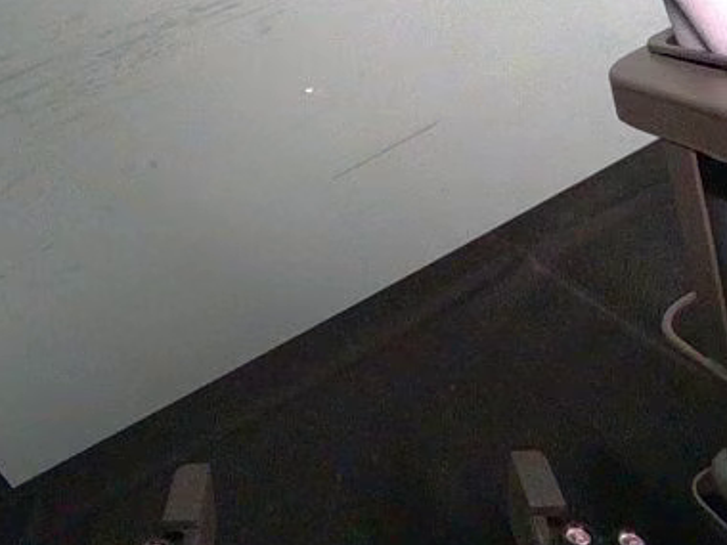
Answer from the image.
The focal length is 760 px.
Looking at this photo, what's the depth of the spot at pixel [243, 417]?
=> 19.1 inches, roughly.
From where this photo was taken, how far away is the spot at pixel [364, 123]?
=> About 28.3 inches from the camera.
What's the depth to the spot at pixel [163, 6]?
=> The depth is 23.8 inches.
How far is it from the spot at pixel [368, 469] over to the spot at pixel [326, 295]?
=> Roughly 14.3 inches.
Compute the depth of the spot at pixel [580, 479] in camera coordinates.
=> Roughly 15.4 inches from the viewpoint.
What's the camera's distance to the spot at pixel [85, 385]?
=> The camera is 28.5 inches from the spot at pixel [85, 385].
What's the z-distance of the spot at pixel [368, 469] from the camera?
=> I'd estimate 16.9 inches.
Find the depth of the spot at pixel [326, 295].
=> I'd estimate 30.7 inches.
